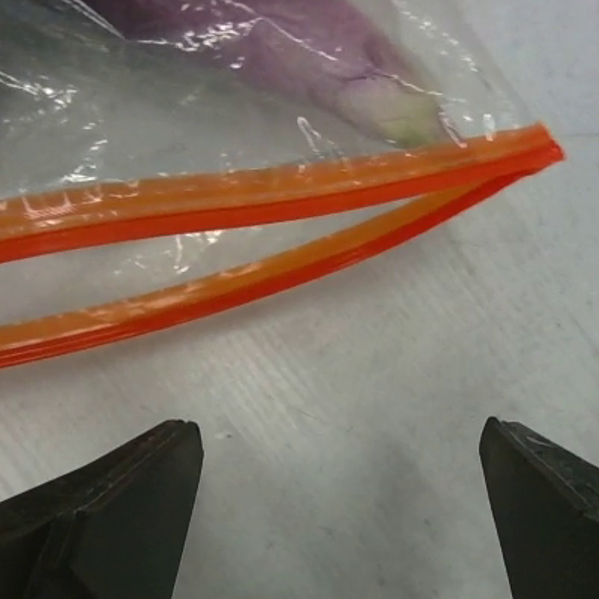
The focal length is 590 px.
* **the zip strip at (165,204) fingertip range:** 66 mm
